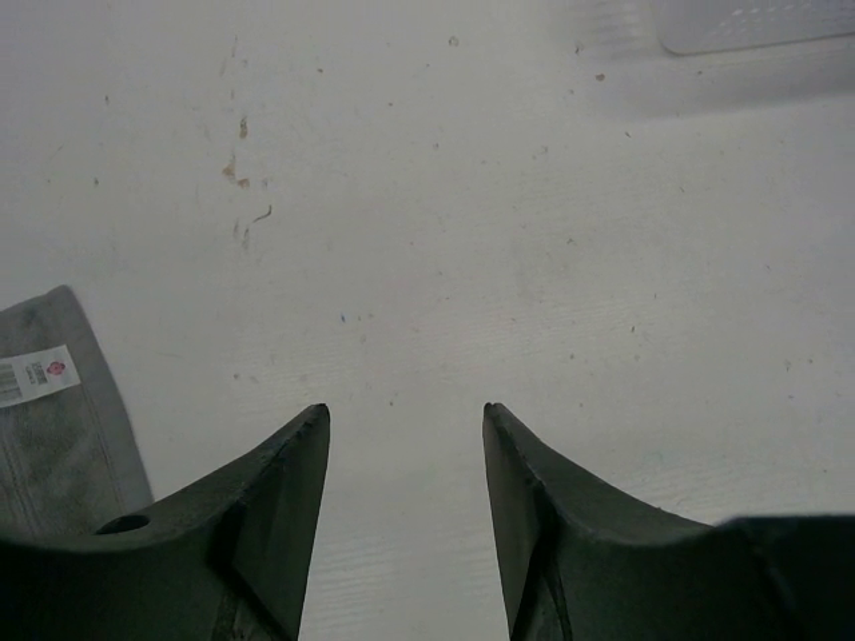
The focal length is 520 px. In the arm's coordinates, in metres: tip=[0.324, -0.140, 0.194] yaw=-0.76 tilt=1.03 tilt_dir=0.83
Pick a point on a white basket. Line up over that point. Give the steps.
White basket: pixel (690, 26)
Going straight down, the gripper lands at: (428, 418)
Gap right in the image ≈ 0.169 m
Gap up in the image ≈ 0.248 m
Image right, in the arm's axes = (cos(yaw), sin(yaw)) = (cos(-0.76), sin(-0.76)) = (0.725, -0.689)
Image up, in the arm's axes = (-sin(yaw), cos(yaw)) = (0.689, 0.725)
Move = gap right × image right + gap up × image up = 0.169 × (0.725, -0.689) + 0.248 × (0.689, 0.725) = (0.293, 0.063) m
New position = tip + move = (0.324, -0.140) + (0.293, 0.063) = (0.617, -0.077) m
Distance to move = √(0.293² + 0.063²) = 0.300 m
Lined up already (within 0.02 m)? 0.300 ≥ 0.02, so no
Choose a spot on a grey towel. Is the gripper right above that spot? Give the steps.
Grey towel: pixel (72, 473)
Going straight down, the gripper lands at: (428, 418)
Gap right in the image ≈ -0.215 m
Gap up in the image ≈ -0.033 m
Image right, in the arm's axes = (cos(yaw), sin(yaw)) = (cos(-0.76), sin(-0.76)) = (0.725, -0.689)
Image up, in the arm's axes = (-sin(yaw), cos(yaw)) = (0.689, 0.725)
Move = gap right × image right + gap up × image up = -0.215 × (0.725, -0.689) + (-0.033) × (0.689, 0.725) = (-0.179, 0.124) m
New position = tip + move = (0.324, -0.140) + (-0.179, 0.124) = (0.145, -0.016) m
Distance to move = √((-0.179)² + 0.124²) = 0.218 m
Lined up (within 0.02 m)? 0.218 ≥ 0.02, so no
